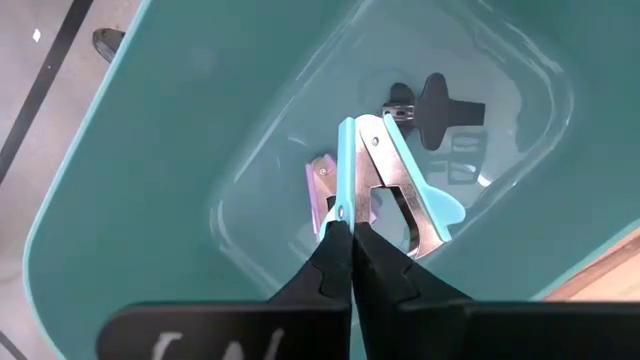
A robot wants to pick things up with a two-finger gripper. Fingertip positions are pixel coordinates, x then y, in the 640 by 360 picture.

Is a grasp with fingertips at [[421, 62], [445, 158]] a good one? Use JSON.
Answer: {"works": true}

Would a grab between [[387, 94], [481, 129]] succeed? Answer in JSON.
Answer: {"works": false, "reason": "slips"}

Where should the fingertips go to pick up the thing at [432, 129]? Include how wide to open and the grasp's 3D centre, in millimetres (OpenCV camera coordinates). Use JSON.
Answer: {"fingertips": [[439, 57], [451, 159]], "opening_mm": 59, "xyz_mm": [71, -42, 186]}

